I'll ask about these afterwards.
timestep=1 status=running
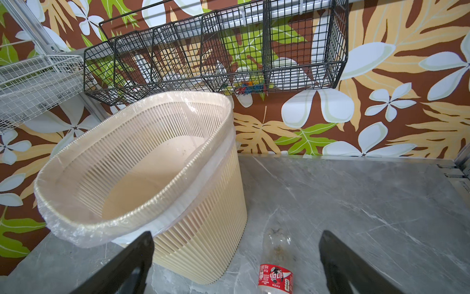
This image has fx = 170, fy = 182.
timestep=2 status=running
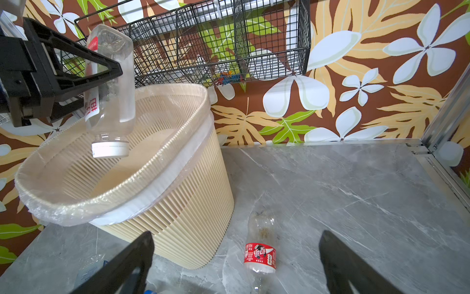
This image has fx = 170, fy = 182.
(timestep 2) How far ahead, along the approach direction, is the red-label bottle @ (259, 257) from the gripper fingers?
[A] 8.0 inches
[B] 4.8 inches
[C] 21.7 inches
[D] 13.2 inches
B

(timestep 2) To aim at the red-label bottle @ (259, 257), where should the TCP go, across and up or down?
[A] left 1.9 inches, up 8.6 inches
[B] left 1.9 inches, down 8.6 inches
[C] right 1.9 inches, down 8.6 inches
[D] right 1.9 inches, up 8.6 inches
C

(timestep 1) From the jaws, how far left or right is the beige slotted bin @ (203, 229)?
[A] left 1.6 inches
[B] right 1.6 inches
A

